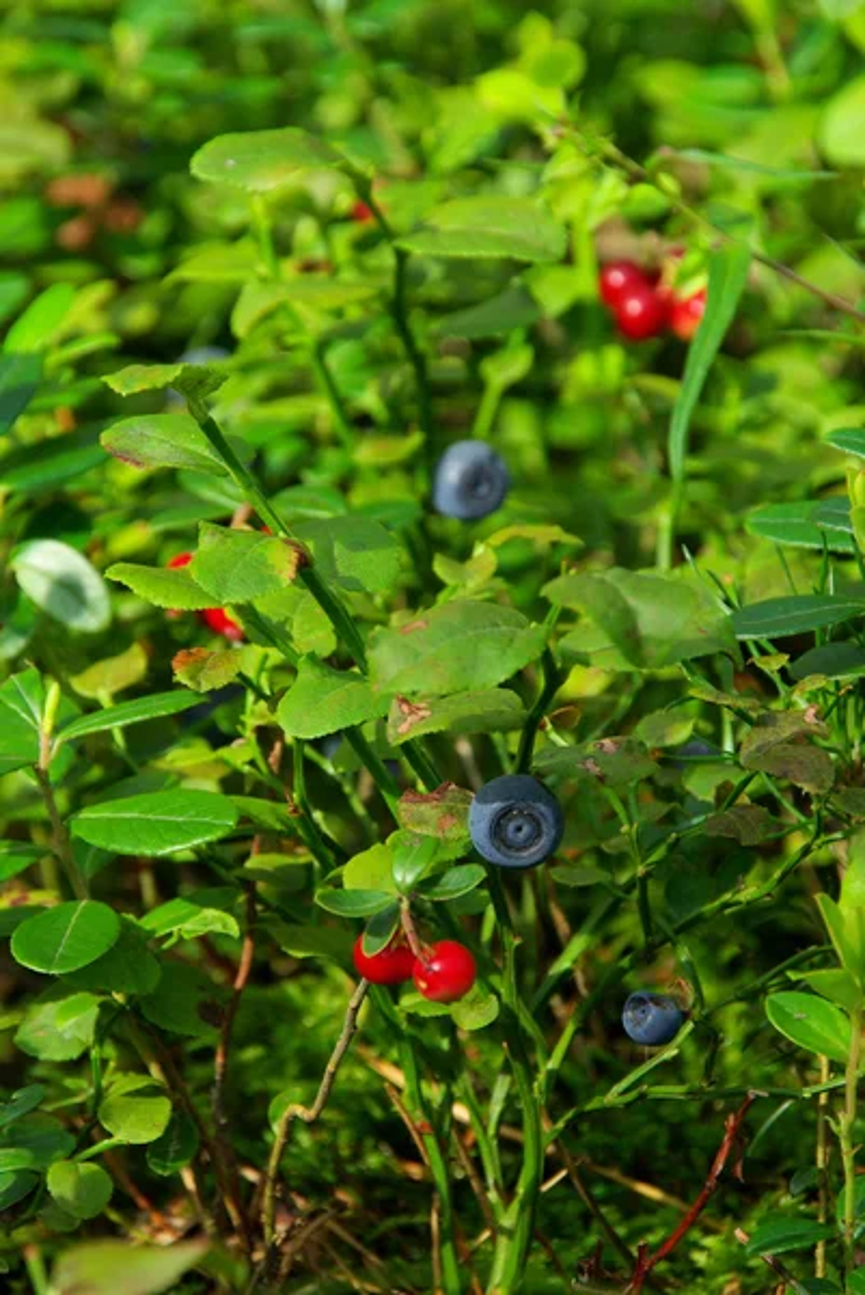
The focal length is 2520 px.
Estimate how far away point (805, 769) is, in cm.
20.6
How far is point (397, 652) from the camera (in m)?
0.192
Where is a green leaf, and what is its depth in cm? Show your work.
Position in the image: (706, 346)
Edges: (674, 480), (736, 244)
Size in pixels = sqrt((736 - 674)^2 + (480 - 244)^2) = 244 px
True size ≈ 2.6 cm
Depth = focal length * true size / size in pixels = 2520 * 2.6 / 244 = 26.9 cm
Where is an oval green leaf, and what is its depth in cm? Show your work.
Position in the image: (156, 823)
Edges: (72, 829), (236, 814)
Size in pixels = sqrt((236 - 72)^2 + (829 - 814)^2) = 165 px
True size ≈ 1.5 cm
Depth = focal length * true size / size in pixels = 2520 * 1.5 / 165 = 22.9 cm
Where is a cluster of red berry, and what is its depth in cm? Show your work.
Position in the image: (426, 972)
Edges: (354, 959), (475, 974)
Size in pixels = sqrt((475 - 354)^2 + (974 - 959)^2) = 122 px
True size ≈ 1.0 cm
Depth = focal length * true size / size in pixels = 2520 * 1.0 / 122 = 20.7 cm
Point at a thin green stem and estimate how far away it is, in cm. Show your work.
Position in the image: (531, 1119)
Edges: (492, 868), (518, 1287)
Size in pixels = sqrt((518 - 492)^2 + (1287 - 868)^2) = 420 px
True size ≈ 3.8 cm
Depth = focal length * true size / size in pixels = 2520 * 3.8 / 420 = 22.8 cm
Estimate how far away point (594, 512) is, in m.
0.327
